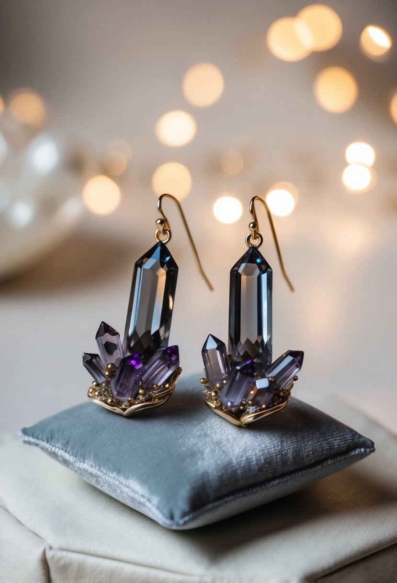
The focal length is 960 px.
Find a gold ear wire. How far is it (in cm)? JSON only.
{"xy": [167, 232], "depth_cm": 23.2}
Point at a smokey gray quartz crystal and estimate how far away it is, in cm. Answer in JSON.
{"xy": [151, 302], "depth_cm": 22.6}
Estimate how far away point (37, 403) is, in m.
0.290
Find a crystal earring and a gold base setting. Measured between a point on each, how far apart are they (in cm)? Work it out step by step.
Crystal earring: at (250, 342), depth ≈ 22.1 cm
Gold base setting: at (141, 396), depth ≈ 21.9 cm
Difference across the image ≈ 2.8 cm
Depth difference = 22.1 - 21.9 = 0.2 cm
Straight-line distance = √(difference across the image² + depth difference²) = √(2.8² + 0.2²) = 2.8 cm
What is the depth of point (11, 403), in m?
0.290
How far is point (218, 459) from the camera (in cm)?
20.3
